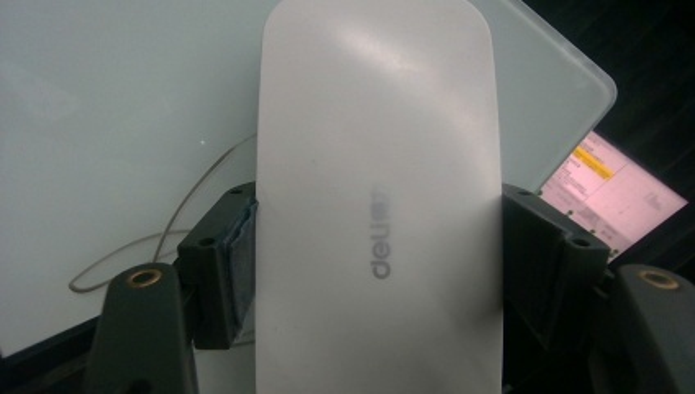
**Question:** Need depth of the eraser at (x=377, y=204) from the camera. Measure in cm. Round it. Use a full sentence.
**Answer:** From the lens, the eraser at (x=377, y=204) is about 9 centimetres away.

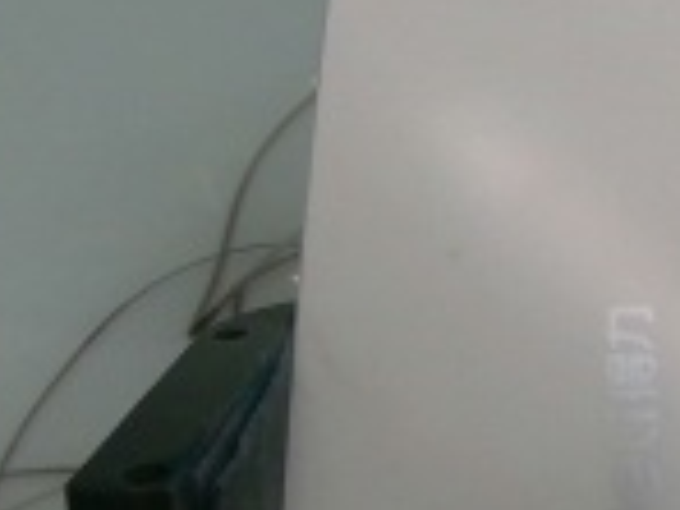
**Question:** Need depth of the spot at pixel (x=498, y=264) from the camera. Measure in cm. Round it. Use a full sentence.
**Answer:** From the lens, the spot at pixel (x=498, y=264) is about 9 centimetres away.

